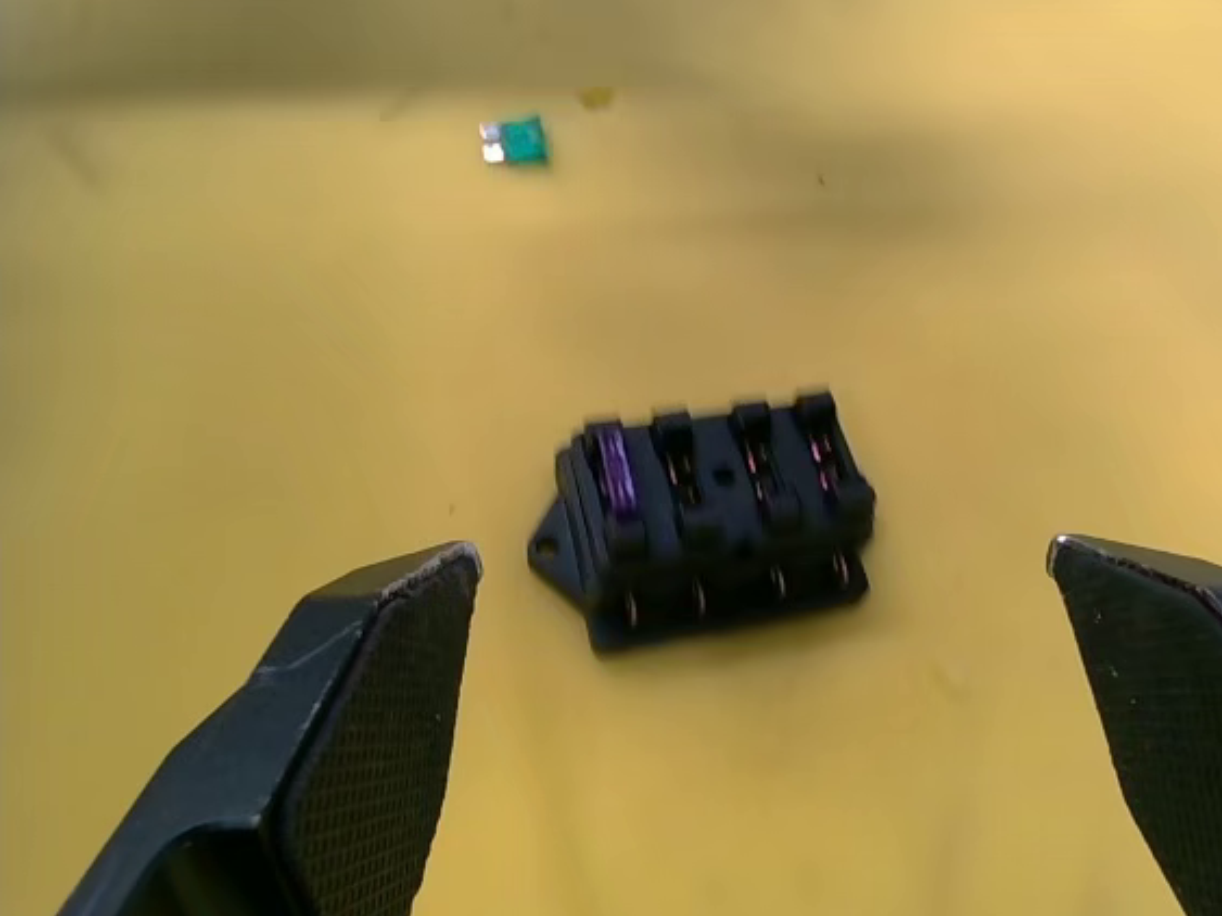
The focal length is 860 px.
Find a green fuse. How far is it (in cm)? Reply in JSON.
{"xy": [506, 140], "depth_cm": 26.0}
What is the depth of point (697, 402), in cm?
22.1
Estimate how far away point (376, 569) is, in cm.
8.7
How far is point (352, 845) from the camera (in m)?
0.066
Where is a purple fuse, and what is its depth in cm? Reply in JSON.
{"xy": [617, 482], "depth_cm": 17.8}
